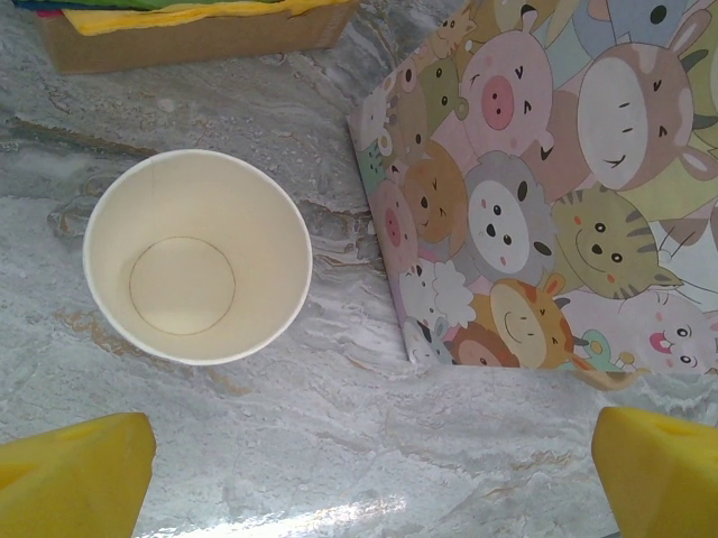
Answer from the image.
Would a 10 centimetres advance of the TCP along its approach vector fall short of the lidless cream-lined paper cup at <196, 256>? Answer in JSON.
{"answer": true}
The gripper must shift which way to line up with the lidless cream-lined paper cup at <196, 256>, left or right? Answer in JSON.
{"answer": "left"}
